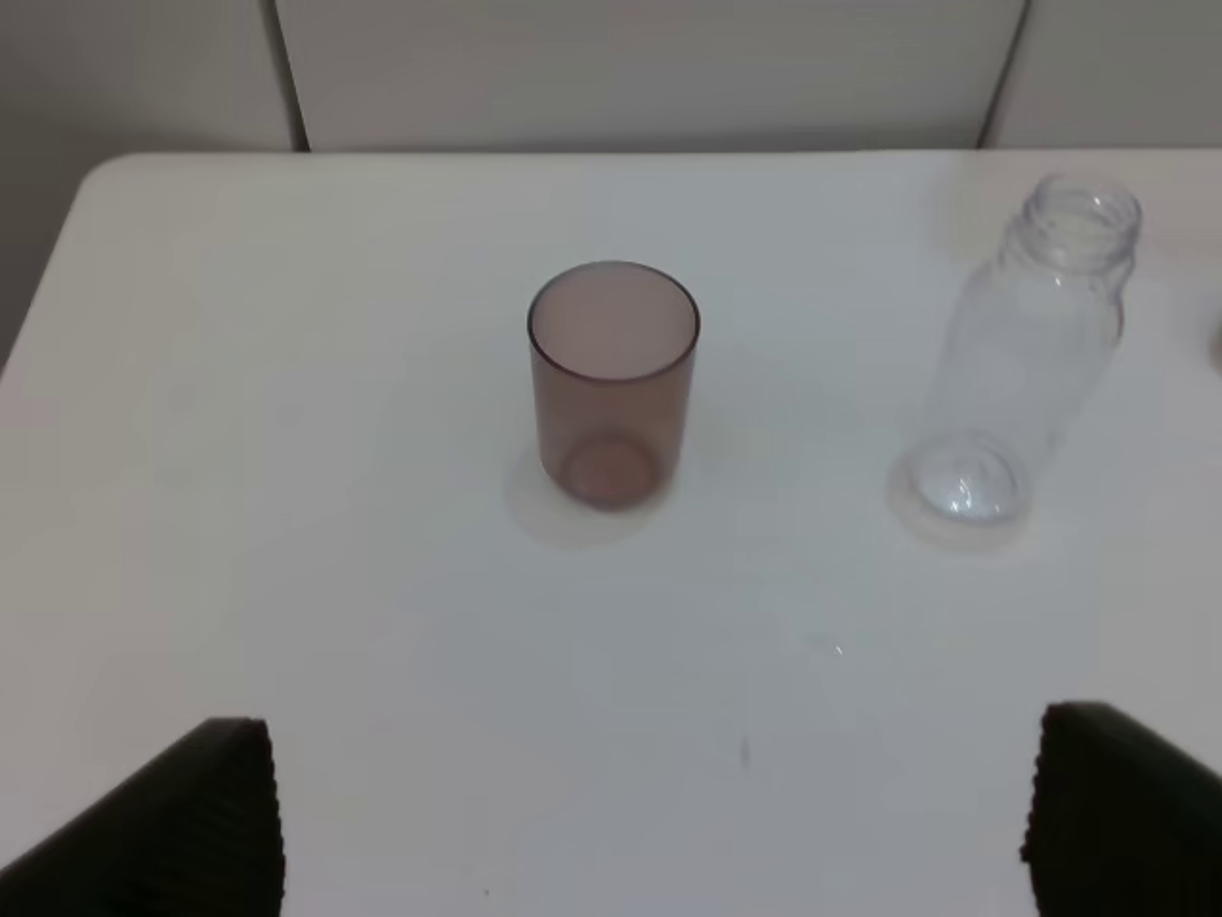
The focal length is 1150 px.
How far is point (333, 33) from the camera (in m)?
0.61
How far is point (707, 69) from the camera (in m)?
0.64
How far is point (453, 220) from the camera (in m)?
0.61
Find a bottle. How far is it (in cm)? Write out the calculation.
Position in the image: (1033, 335)
Endpoints: (951, 323), (1089, 392)
Apparent span = √((1089 − 951)² + (392 − 323)²) = 154 px
Real span ≈ 5.7 cm
Depth = focal length × real span / apparent span = 1150 × 5.7 / 154 = 42.6 cm
